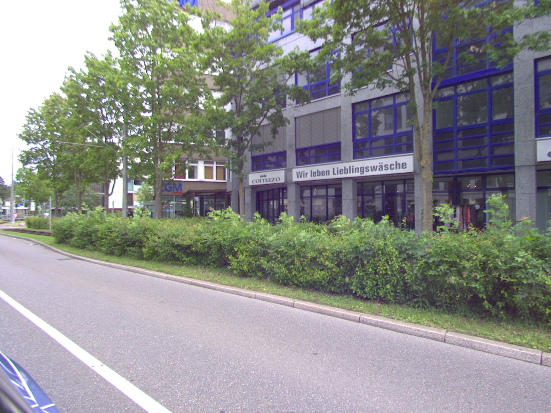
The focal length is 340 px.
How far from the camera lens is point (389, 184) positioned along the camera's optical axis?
744 inches

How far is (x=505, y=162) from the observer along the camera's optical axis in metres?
12.9

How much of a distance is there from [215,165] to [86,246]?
776 inches

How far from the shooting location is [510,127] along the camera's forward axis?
12767mm

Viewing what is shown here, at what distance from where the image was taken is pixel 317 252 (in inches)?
240

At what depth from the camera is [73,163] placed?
100ft

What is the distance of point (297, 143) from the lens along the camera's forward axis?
19415 mm

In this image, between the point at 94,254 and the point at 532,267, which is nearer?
the point at 532,267

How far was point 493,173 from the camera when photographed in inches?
585

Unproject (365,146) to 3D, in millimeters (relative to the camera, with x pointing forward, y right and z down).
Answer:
(16652, 4423, -2862)

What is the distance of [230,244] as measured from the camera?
7767mm

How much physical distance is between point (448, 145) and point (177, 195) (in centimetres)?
2384

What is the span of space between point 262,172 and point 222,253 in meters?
13.2

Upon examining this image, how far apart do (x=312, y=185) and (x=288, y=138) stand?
136 inches

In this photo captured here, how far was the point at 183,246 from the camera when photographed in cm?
951

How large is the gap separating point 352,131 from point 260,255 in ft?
37.1

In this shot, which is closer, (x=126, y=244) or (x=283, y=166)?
(x=126, y=244)

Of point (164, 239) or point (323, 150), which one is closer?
point (164, 239)

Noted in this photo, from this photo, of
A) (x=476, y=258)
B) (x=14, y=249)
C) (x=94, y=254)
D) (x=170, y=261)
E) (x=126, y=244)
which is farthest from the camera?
(x=14, y=249)

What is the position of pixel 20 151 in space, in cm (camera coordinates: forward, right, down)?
(3630, -2590, -544)

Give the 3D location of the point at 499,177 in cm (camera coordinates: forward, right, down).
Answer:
(1508, 1016, -127)

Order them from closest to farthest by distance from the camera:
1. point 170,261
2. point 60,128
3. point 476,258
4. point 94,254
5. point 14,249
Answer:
point 476,258 < point 170,261 < point 94,254 < point 14,249 < point 60,128

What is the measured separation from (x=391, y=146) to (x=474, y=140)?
3.37 meters
